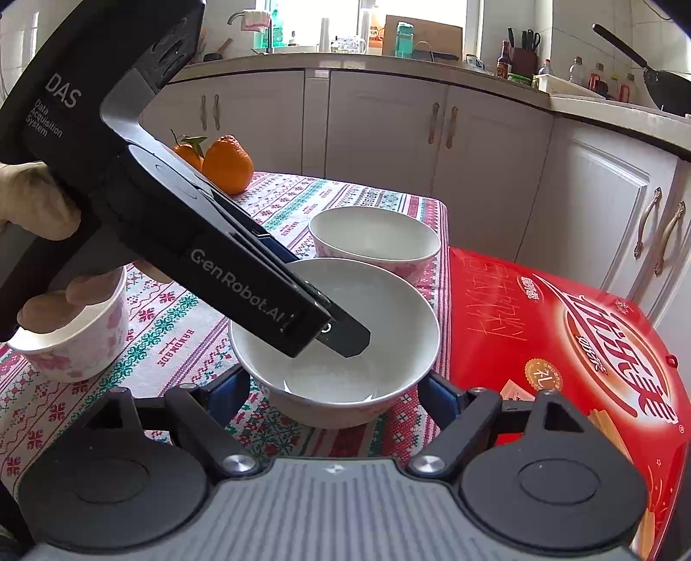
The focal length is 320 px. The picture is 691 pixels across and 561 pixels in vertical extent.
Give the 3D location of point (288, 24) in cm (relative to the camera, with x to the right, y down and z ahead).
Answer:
(-23.5, -139.8, 119.9)

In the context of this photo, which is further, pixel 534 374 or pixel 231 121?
pixel 231 121

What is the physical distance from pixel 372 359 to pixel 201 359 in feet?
0.396

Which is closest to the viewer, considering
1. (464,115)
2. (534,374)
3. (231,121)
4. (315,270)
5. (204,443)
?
(204,443)

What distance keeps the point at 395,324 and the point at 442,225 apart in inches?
11.70

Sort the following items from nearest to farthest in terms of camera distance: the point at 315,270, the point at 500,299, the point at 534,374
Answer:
the point at 315,270
the point at 534,374
the point at 500,299

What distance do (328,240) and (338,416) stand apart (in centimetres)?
20.1

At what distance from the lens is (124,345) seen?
211 mm

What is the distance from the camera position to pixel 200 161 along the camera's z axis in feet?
1.567

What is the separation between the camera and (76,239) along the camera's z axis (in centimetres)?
9.3

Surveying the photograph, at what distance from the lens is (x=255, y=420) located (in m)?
0.175

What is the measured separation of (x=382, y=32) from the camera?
1.086m

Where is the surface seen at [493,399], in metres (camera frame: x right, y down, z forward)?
(0.050, 0.033, 0.089)

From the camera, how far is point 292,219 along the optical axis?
41.1cm

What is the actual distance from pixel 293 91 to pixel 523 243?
3.279ft

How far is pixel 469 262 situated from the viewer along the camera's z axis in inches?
14.49

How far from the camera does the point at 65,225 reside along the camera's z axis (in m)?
0.081

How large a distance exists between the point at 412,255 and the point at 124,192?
0.252 m

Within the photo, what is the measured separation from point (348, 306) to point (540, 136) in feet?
3.545

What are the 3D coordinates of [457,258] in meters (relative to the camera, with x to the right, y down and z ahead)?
(0.151, -0.047, 0.374)

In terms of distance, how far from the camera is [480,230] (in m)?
1.087

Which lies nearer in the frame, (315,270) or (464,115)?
(315,270)

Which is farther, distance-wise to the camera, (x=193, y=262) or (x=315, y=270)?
(x=315, y=270)
